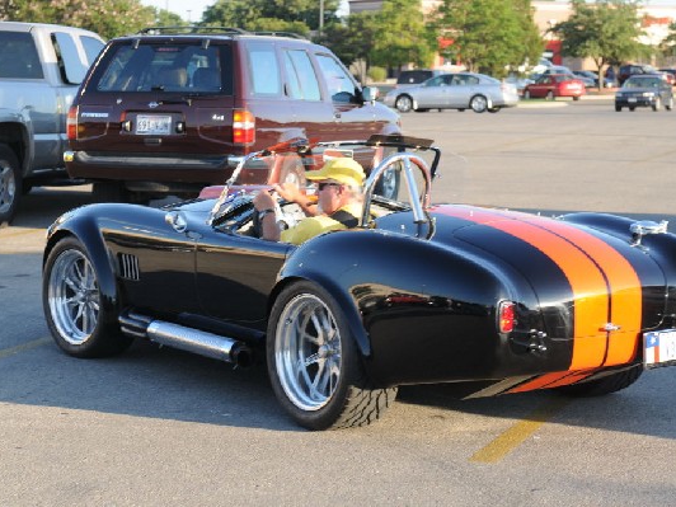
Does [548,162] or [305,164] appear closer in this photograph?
[305,164]

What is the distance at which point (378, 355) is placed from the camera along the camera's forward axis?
5.72m

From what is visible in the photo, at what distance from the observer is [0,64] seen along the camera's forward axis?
1447cm

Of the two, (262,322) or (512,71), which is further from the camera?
(512,71)

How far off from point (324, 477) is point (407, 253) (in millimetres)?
1029

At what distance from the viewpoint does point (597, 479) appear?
17.6ft

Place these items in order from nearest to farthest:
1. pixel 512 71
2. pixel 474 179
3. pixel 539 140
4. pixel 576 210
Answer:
pixel 576 210, pixel 474 179, pixel 539 140, pixel 512 71

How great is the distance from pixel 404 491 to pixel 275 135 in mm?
8273

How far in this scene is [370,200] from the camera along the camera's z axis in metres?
6.36

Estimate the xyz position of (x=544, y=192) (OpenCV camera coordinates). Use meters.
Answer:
(2.66, -0.79, 17.63)

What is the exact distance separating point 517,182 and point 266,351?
13.2 meters

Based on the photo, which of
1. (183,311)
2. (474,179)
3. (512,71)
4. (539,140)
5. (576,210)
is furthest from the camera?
(512,71)

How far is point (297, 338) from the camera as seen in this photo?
6.21 m

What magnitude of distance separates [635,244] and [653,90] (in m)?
45.0

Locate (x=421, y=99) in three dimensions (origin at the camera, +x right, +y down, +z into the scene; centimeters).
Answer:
(303, -559, 4966)

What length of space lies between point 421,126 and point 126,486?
31991 millimetres

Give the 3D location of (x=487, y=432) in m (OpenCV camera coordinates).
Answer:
(0.66, 0.80, 6.08)

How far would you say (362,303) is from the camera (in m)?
5.78

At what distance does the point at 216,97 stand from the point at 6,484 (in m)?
7.77

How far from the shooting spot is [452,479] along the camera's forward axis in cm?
535

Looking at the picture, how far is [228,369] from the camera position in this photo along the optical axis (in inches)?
288

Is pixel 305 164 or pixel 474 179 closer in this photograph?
pixel 305 164

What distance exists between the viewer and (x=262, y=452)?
18.7 feet
